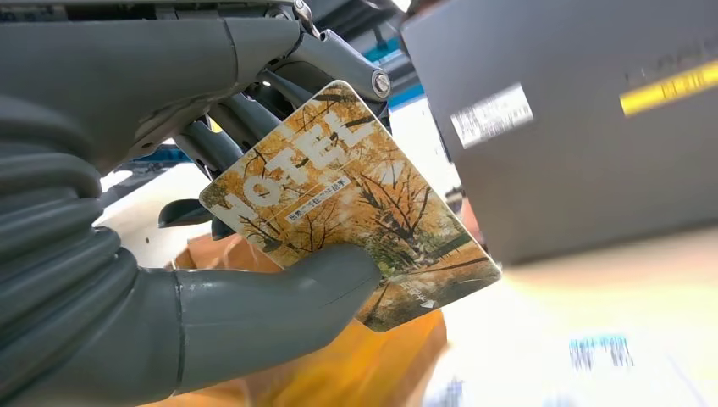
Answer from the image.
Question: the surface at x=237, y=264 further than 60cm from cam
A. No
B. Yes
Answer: A. No

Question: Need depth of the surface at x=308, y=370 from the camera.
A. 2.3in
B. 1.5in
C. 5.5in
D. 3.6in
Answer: C. 5.5in

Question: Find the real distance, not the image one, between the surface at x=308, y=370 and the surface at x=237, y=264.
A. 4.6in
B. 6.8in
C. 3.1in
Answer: A. 4.6in

